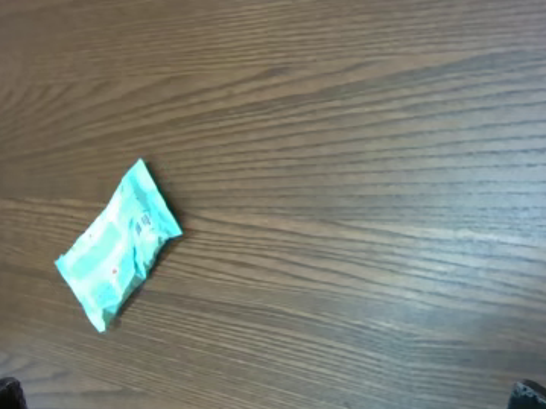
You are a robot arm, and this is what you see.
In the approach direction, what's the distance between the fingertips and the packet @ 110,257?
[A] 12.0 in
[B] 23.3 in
[A]
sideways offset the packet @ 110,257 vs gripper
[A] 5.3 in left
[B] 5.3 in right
[A]
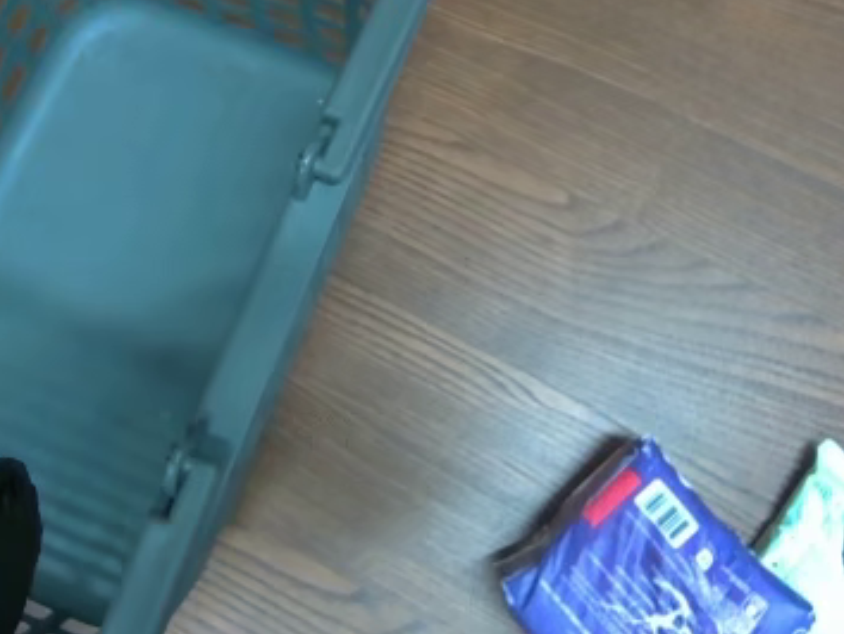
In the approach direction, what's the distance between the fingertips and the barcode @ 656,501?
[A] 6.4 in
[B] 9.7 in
[B]
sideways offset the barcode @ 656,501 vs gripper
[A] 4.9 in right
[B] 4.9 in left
[A]
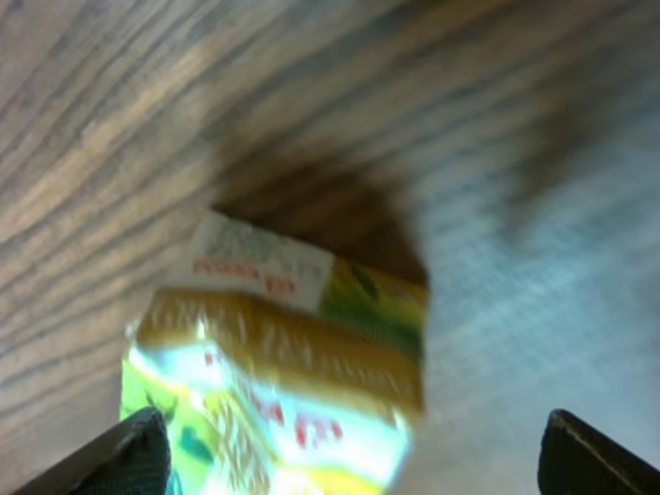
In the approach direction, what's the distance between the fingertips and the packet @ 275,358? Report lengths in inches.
0.2 in
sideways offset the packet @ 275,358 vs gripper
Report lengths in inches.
0.5 in left
